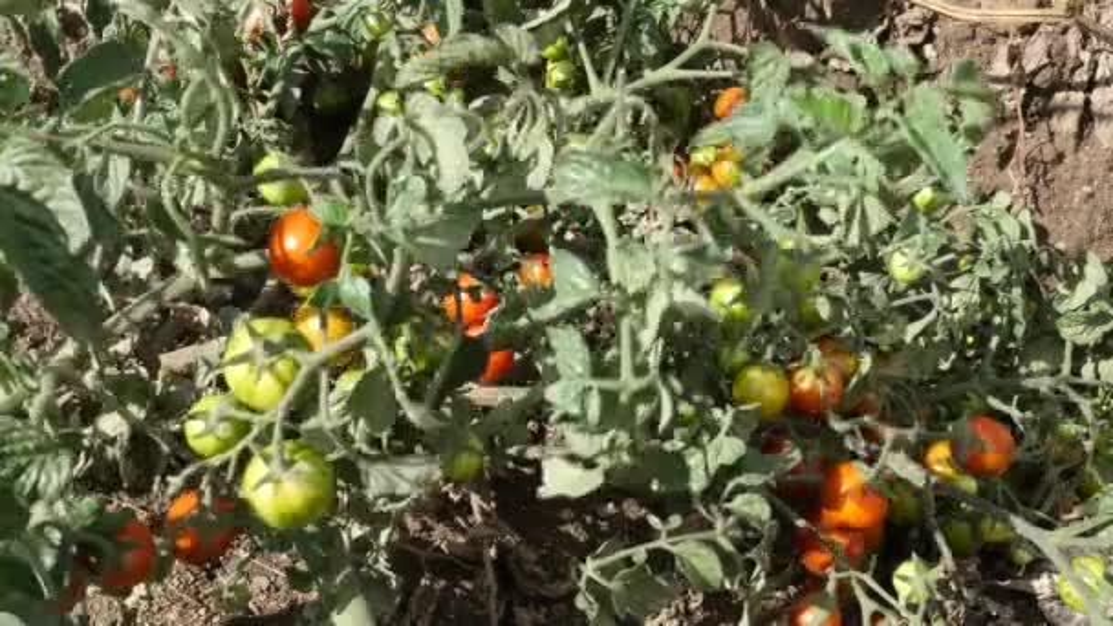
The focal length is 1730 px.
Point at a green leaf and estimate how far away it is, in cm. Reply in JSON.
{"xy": [453, 59], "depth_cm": 82.0}
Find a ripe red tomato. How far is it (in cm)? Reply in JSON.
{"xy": [302, 249], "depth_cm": 84.1}
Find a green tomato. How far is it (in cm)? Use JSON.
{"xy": [290, 485], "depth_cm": 79.2}
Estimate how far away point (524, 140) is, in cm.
88.7
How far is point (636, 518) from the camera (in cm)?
109.3
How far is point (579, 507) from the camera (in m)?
1.101
